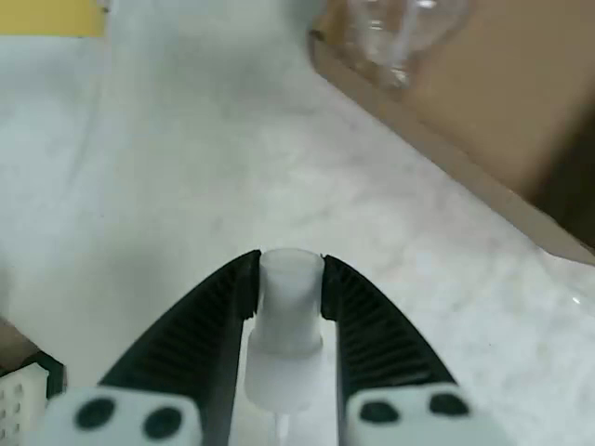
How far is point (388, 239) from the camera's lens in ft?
0.755

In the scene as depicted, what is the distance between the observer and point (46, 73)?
0.235m

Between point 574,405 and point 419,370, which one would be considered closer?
point 419,370

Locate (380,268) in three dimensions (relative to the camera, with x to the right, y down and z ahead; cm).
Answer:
(4.1, 2.5, 23.0)

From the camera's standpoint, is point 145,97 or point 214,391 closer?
point 214,391

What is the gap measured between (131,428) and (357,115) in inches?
7.70

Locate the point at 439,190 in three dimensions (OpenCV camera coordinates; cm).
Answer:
(7.3, -1.8, 23.0)

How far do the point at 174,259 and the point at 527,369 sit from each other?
20.2 centimetres

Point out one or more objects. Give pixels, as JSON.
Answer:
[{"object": "clear bottle", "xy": [401, 23]}]

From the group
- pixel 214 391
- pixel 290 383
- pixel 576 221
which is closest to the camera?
pixel 214 391

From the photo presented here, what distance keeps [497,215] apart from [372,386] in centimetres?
17.6

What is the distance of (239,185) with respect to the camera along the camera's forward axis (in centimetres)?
23.3

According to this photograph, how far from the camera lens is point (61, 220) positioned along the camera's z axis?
0.770ft

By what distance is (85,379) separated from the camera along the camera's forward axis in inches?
9.17

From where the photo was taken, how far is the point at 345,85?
0.210 metres

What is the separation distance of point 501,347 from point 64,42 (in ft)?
0.966

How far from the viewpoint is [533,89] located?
22.7 cm

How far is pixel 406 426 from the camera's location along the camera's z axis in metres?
0.073
